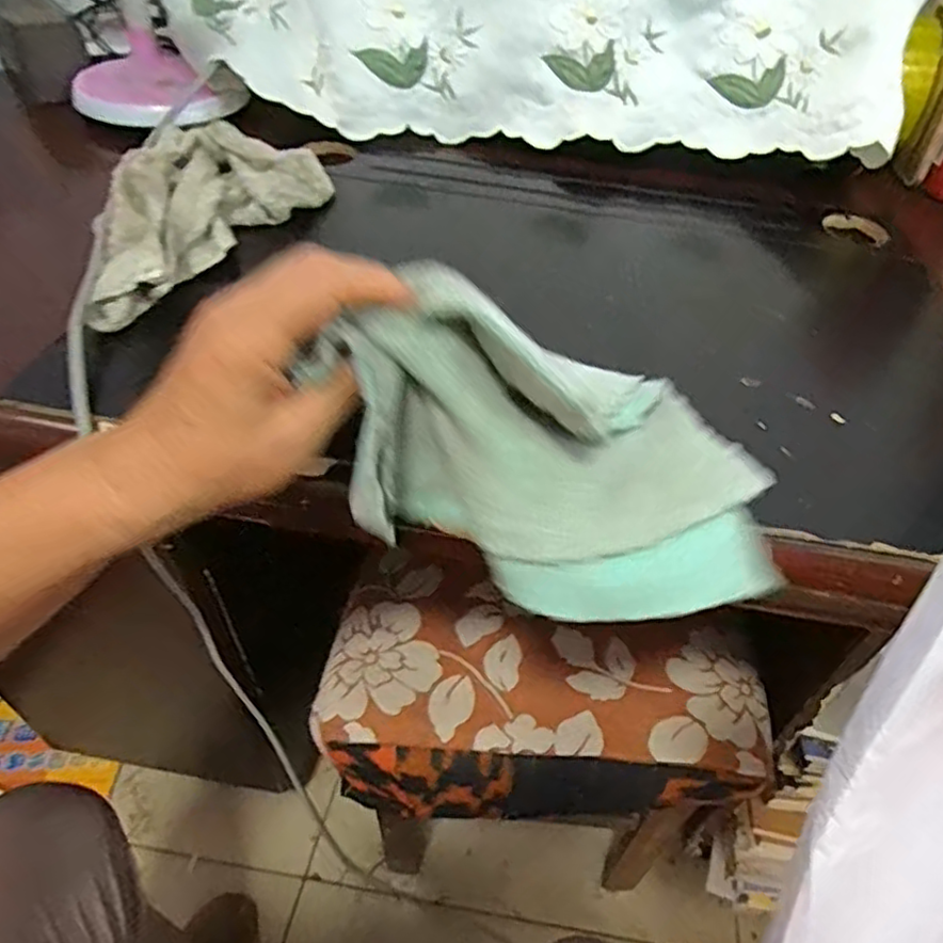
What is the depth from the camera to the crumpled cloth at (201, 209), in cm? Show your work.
Opposite edges: (86, 323), (327, 172)
True size across the view ≈ 19.4 cm
Size in the image = √((327 - 86)² + (323 - 172)²) = 284 px
Focal length ≈ 690 px
Depth = focal length × true size / size in the image = 690 × 19.4 / 284 = 47.1 cm
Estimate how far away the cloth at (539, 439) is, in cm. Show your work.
Opposite edges: (313, 345), (778, 587)
True size across the view ≈ 22.9 cm
Size in the image = √((778 - 313)² + (587 - 345)²) = 524 px
Depth = focal length × true size / size in the image = 690 × 22.9 / 524 = 30.2 cm
